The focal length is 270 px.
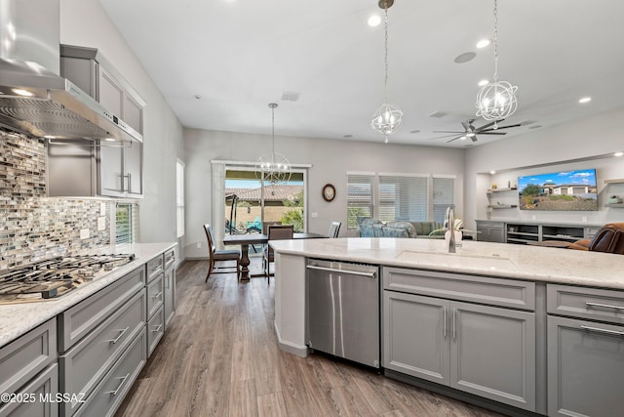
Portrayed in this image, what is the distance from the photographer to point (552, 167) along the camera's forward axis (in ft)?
20.8

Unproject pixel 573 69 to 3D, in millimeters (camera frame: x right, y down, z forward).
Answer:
(3519, -1861, 3602)

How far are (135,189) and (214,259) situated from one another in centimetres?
232

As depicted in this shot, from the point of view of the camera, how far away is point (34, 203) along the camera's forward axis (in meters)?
1.75

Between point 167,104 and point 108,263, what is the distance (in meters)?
3.91

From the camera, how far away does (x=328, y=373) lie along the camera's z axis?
2.07 m

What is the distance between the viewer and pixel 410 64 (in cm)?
350

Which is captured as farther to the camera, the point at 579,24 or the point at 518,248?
the point at 579,24

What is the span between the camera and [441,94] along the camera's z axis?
4434mm

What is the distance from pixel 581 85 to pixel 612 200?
8.69 feet

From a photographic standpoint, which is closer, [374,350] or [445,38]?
[374,350]

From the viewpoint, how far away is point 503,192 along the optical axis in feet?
25.0

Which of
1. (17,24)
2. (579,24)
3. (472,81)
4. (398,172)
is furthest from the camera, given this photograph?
(398,172)

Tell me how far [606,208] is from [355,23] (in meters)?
6.37

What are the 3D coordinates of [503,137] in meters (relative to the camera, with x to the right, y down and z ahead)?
(4.96, -1.84, 6.94)

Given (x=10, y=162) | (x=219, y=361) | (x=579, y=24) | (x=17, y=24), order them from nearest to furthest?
(x=17, y=24)
(x=10, y=162)
(x=219, y=361)
(x=579, y=24)

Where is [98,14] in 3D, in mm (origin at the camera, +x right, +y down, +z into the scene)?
(-1938, -1765, 2438)

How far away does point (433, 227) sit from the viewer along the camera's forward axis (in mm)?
7516

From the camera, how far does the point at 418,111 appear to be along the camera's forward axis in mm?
5246

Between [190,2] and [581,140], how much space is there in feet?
23.9

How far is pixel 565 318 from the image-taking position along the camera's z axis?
1.45m

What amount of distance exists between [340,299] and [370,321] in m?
0.27

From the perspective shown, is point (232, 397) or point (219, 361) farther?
point (219, 361)
